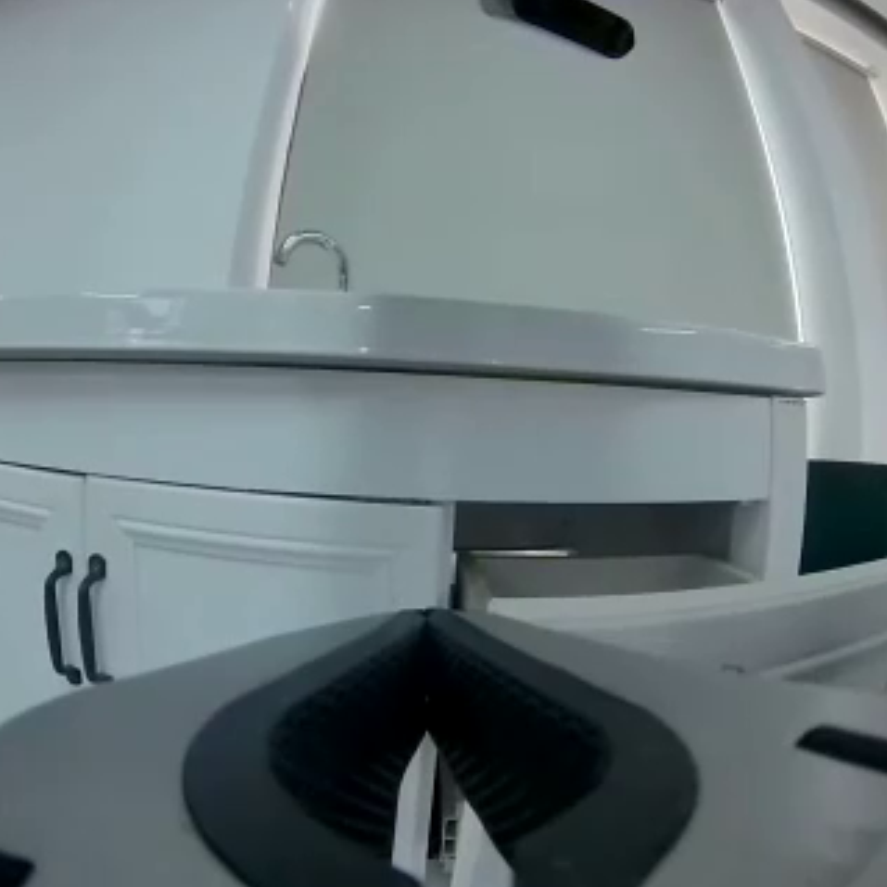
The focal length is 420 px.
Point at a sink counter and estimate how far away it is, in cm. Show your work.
Location: (373, 337)
Endpoints: (340, 367), (343, 292)
Span in pixels = √((343 - 340)² + (367 - 292)²) = 75 px
Real span ≈ 5.2 cm
Distance from the camera = focal length · real span / span in pixels = 420 · 5.2 / 75 = 29.1 cm
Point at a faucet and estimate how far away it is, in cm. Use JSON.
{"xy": [312, 237], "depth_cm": 67.9}
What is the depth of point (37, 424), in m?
0.284
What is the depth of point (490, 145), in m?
0.999
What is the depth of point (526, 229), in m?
0.987
